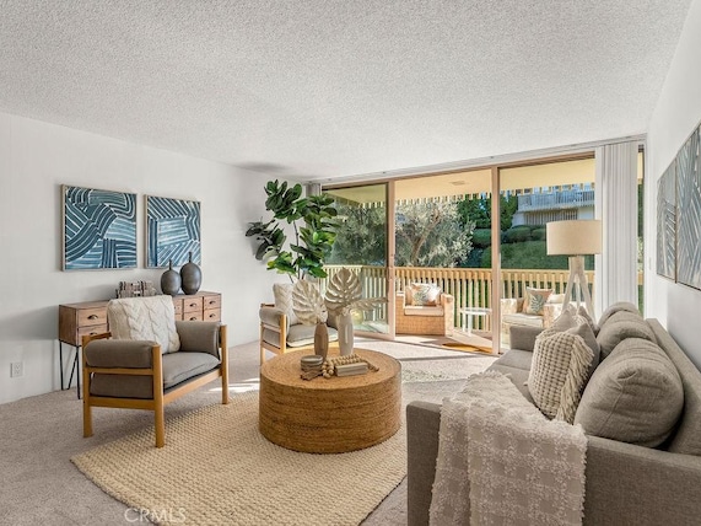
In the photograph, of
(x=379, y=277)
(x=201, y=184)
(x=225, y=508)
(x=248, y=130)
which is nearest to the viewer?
(x=225, y=508)

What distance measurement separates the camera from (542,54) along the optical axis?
7.74 feet

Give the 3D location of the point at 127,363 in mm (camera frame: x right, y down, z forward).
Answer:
(-1371, 615, 2577)

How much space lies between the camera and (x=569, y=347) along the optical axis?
189 centimetres

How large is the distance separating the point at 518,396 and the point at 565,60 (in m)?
1.99

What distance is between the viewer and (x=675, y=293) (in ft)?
7.49

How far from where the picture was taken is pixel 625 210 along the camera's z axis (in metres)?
4.02

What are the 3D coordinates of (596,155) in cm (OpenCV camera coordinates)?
(254, -111, 417)

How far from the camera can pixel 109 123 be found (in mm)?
3671

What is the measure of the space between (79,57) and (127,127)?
1.38 m

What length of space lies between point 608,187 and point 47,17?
15.1ft

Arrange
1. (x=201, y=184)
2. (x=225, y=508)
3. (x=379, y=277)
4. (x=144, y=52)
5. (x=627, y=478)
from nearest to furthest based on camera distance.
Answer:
(x=627, y=478), (x=225, y=508), (x=144, y=52), (x=201, y=184), (x=379, y=277)

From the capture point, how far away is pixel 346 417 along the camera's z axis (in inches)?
96.6

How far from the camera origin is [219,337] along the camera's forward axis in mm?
3275

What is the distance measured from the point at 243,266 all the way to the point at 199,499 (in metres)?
3.79

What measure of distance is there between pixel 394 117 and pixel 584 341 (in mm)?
2311

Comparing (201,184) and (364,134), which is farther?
(201,184)

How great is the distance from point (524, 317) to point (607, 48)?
322 cm

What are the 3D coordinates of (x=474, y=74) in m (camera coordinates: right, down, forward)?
(0.79, -1.20, 2.61)

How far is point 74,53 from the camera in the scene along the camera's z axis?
7.90ft

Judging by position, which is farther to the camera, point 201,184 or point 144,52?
point 201,184

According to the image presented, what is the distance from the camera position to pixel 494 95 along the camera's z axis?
9.64 ft

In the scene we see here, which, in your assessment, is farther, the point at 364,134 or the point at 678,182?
the point at 364,134
